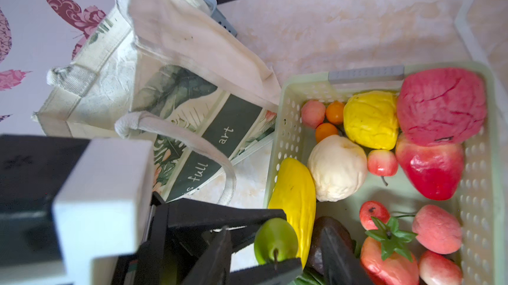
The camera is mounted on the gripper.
From the fingertips, the nearer of the small green fruit and the green basket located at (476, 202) is the small green fruit.
